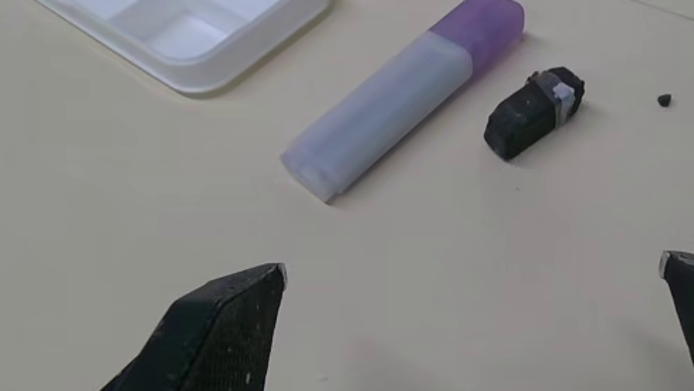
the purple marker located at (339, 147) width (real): 2.5 cm
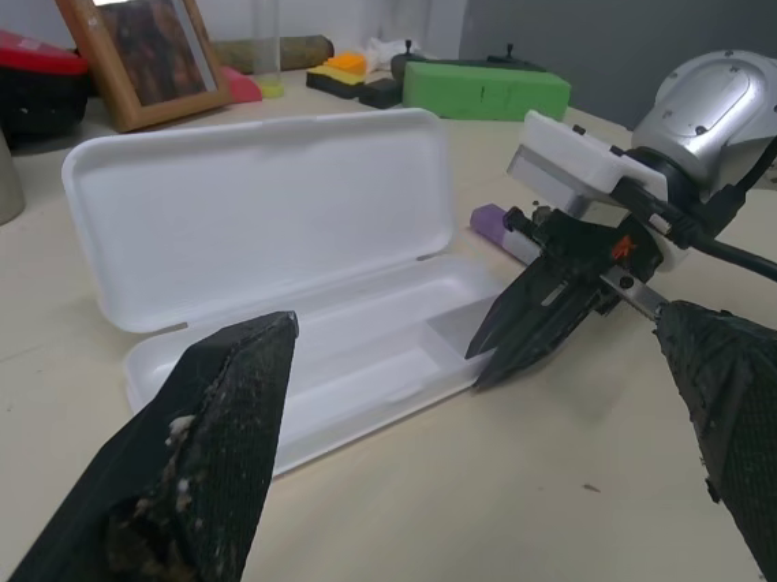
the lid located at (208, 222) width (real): 9.2 cm
